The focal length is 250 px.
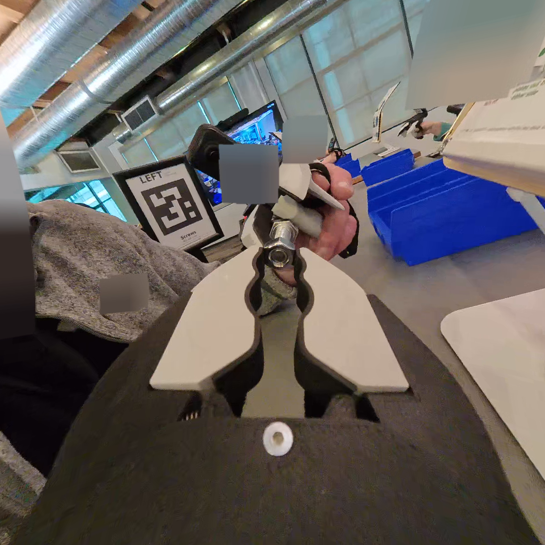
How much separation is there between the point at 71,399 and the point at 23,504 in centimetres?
8.2

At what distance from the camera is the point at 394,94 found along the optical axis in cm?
404.5

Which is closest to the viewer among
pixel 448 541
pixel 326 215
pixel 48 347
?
pixel 448 541

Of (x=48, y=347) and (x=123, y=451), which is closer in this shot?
(x=123, y=451)

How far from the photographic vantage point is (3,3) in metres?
2.138

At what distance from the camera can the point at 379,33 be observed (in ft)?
12.397

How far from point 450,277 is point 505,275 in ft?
0.178

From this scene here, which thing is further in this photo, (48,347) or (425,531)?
(48,347)

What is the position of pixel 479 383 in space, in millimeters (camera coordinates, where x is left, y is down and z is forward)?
(-168, 89, 200)

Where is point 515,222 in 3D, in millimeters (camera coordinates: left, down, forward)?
(-329, -69, 325)

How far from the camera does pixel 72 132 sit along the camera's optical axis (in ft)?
11.934

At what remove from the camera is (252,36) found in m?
3.529

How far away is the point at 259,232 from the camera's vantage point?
17.7cm

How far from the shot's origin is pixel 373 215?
0.513 meters

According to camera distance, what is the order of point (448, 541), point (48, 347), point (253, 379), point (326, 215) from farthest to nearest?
point (48, 347), point (326, 215), point (253, 379), point (448, 541)

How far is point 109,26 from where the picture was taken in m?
2.352

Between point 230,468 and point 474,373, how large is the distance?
0.244m

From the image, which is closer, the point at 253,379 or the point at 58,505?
the point at 58,505

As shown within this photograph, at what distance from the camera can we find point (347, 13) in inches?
146.93

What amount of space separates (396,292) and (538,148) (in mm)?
271

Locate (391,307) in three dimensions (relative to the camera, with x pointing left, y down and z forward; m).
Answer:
(-0.159, 0.045, 0.329)

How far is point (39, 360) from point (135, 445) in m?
0.300

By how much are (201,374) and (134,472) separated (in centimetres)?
2.3
